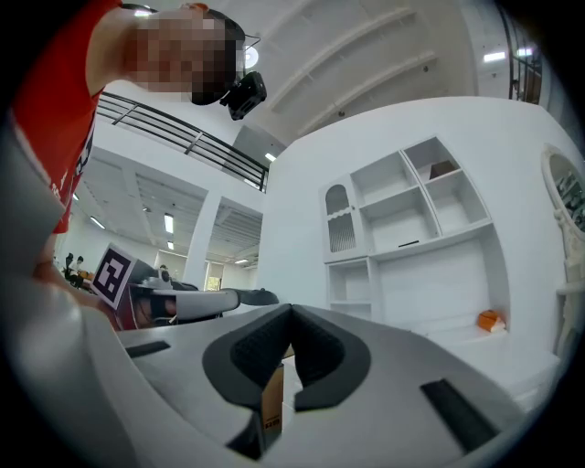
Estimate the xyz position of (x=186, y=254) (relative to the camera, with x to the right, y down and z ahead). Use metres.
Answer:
(-4.840, 1.010, 5.257)

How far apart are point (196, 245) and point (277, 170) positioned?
2.137 metres

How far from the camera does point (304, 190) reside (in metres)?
1.790

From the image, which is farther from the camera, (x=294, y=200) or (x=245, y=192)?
(x=245, y=192)

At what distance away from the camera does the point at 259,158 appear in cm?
360.5

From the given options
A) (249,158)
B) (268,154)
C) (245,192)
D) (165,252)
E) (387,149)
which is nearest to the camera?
(387,149)

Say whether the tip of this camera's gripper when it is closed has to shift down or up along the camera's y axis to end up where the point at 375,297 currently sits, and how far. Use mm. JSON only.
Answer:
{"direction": "down", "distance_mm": 293}

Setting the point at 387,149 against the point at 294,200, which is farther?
the point at 294,200

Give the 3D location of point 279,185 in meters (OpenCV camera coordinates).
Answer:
(-0.263, -0.870, 2.459)

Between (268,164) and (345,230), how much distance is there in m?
3.465

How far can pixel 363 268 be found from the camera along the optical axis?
91.2 cm

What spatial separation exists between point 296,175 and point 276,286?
1643mm

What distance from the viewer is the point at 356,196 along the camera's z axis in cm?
89.0

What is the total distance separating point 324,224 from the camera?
981mm

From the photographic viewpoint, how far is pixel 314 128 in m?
3.191

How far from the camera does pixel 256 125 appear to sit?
291.0 centimetres

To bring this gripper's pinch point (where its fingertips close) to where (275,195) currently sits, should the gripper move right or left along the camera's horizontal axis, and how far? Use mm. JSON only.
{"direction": "left", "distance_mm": 315}

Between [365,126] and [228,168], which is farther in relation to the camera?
[228,168]

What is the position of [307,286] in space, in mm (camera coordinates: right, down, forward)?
(134, 518, 1257)

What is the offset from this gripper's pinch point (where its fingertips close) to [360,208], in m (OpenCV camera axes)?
(0.437, -0.203, 0.720)

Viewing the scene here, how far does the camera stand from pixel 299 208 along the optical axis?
1.745 metres

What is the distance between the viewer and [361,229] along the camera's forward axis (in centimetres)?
75.9

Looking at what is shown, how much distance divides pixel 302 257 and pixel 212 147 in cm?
283.1

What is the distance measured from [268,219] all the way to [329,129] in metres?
1.788

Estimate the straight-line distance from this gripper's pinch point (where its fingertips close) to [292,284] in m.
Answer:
1.406

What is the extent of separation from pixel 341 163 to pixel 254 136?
292.2cm

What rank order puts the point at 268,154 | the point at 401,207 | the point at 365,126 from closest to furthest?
the point at 401,207 → the point at 365,126 → the point at 268,154
